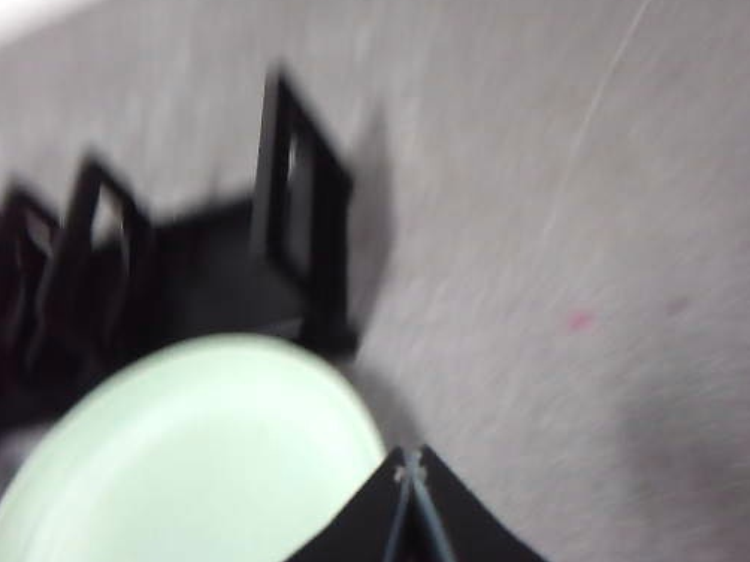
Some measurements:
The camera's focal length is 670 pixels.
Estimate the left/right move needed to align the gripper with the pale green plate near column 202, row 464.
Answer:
98mm to the left
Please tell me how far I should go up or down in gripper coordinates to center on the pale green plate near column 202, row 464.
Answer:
98mm down
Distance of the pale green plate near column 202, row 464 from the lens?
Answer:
315mm
